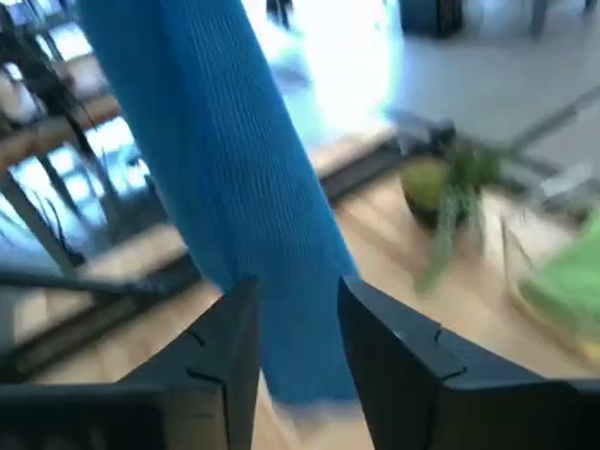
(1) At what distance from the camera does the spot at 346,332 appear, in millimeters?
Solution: 102 mm
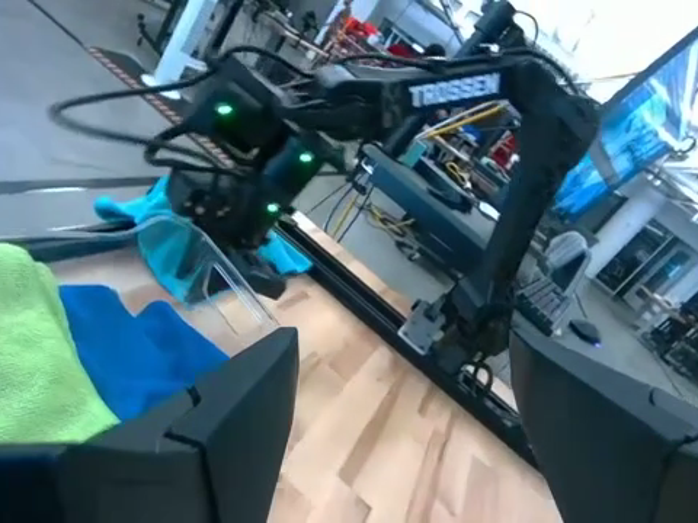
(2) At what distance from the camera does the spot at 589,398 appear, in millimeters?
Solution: 73 mm
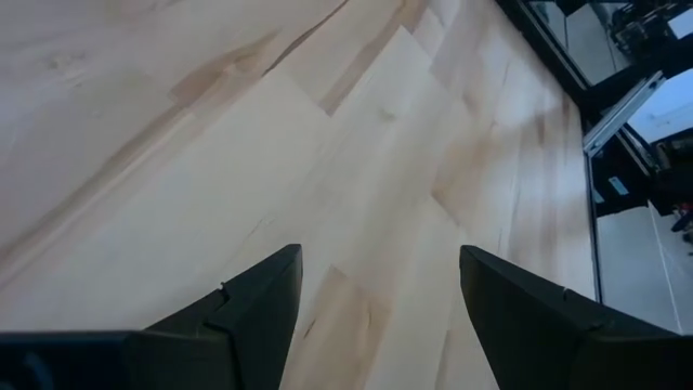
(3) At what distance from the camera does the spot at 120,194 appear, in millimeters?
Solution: 130 mm
